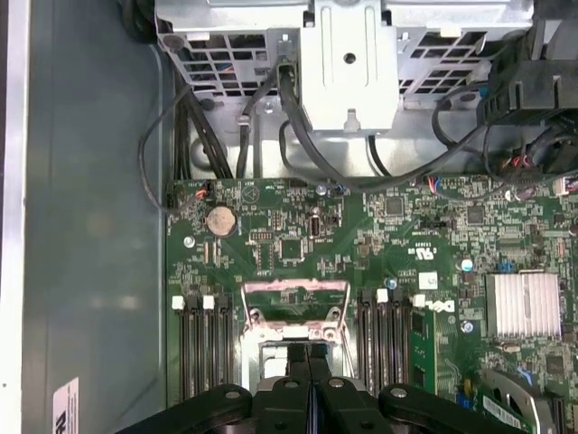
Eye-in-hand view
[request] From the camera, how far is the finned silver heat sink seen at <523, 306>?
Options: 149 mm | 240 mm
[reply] 240 mm
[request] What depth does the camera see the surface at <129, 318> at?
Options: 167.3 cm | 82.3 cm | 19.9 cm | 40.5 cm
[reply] 19.9 cm
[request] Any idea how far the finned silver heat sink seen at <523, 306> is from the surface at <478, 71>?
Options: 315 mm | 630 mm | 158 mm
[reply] 158 mm
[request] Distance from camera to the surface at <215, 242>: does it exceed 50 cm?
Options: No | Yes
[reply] No
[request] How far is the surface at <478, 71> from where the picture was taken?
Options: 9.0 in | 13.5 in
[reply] 9.0 in
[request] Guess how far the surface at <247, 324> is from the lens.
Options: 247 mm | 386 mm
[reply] 247 mm
